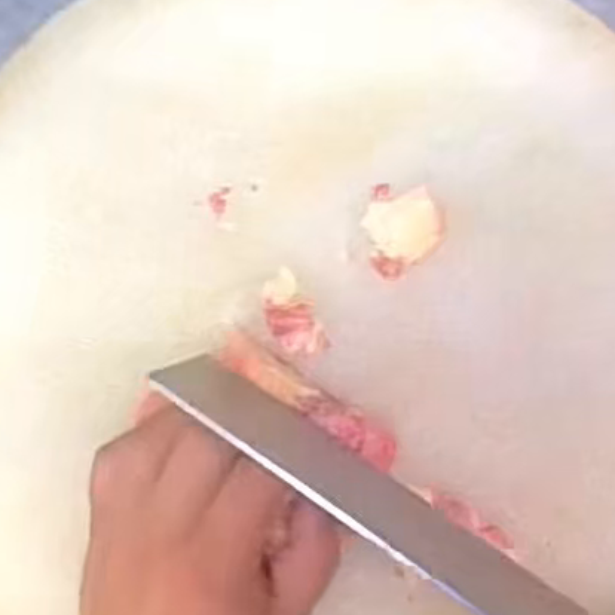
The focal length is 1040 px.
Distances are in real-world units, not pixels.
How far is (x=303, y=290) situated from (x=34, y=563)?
17.1cm

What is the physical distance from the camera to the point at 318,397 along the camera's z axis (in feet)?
1.455

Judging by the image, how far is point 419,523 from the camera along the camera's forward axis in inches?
17.05

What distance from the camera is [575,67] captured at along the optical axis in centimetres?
46.9

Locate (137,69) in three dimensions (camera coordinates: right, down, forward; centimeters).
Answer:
(-7.6, -10.7, 47.5)

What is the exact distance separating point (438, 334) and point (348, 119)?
106 millimetres

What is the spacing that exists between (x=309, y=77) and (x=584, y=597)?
26.4cm

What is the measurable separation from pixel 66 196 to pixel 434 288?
0.172m

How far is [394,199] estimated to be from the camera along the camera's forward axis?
474mm

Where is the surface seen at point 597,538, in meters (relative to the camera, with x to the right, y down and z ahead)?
(0.130, 0.103, 0.453)

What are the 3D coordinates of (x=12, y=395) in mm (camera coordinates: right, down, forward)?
(-132, 40, 476)

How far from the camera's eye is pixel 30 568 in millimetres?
469

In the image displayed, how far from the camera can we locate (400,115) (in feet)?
1.552

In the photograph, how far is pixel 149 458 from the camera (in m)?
0.401

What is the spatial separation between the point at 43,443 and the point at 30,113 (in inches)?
5.82

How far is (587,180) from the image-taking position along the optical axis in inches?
18.36

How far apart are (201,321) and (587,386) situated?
179 millimetres

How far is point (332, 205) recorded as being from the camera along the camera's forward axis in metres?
0.474
